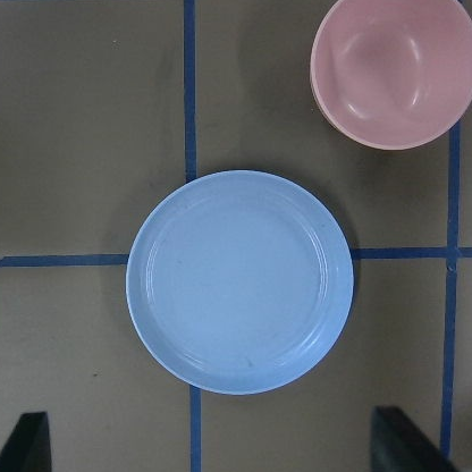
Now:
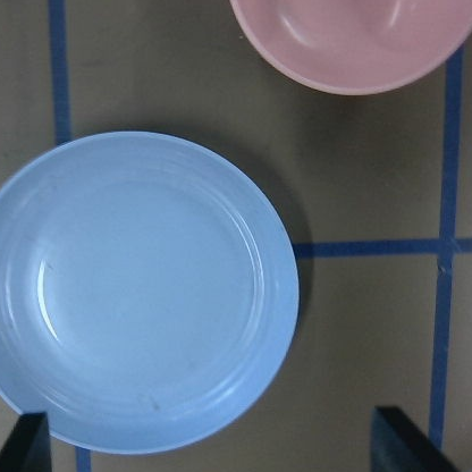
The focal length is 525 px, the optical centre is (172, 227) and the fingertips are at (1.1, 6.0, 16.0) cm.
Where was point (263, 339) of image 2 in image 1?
[326, 317]
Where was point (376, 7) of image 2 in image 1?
[402, 93]
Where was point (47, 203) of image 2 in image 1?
[181, 219]
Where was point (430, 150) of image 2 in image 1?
[440, 186]
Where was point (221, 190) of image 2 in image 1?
[299, 210]
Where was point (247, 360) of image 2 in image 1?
[315, 331]
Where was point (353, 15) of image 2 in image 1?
[387, 97]
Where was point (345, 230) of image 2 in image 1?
[382, 240]
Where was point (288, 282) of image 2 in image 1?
[345, 275]
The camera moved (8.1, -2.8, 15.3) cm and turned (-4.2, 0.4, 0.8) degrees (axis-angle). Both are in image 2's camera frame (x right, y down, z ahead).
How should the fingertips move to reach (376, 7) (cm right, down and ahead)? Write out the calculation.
In image 1: (402, 93)
Lens distortion: small
With the camera's turn undone = (402, 93) rotated by (4.2, -0.4, -0.8) degrees = (400, 48)
Disparity in y = 48 - 7 = 41 px
Pixels from centre = 48 - 227 = -179 px
Depth = (focal length × move down - pixels from centre × move ahead) / disparity = (525 × (-2.8) - (-179) × 15.3) / 41 = (-1470 - (-2738.7)) / 41 = 1268.7 / 41 = 30.9 cm
Right of the camera = (x - centre x) × depth / focal length = (376 - 172) × 30.9 / 525 = 12.0 cm
Down from the camera = (y - centre y) × depth / focal length = (7 - 227) × 30.9 / 525 = -12.9 cm
Offset = (right, down, depth) - fingertips = (12.0, -12.9, 30.9) - (1.1, 6.0, 16.0) = (10.9, -18.9, 14.9) cm
Between the fingers? no
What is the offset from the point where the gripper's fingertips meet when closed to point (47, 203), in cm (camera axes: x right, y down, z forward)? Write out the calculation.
In image 1: (181, 219)
Lens distortion: small
With the camera's turn undone = (181, 219) rotated by (4.2, -0.4, -0.8) degrees = (177, 180)
Disparity in x = 177 - 47 = 130 px
Pixels from centre = 177 - 172 = 5 px
Depth = (focal length × move right - pixels from centre × move ahead) / disparity = (525 × 8.1 - 5 × 15.3) / 130 = (4252.5 - 76.5) / 130 = 4176 / 130 = 32.1 cm
Right of the camera = (x - centre x) × depth / focal length = (47 - 172) × 32.1 / 525 = -7.6 cm
Down from the camera = (y - centre y) × depth / focal length = (203 - 227) × 32.1 / 525 = -1.5 cm
Offset = (right, down, depth) - fingertips = (-7.6, -1.5, 32.1) - (1.1, 6.0, 16.0) = (-8.7, -7.5, 16.1) cm
Between the fingers? no
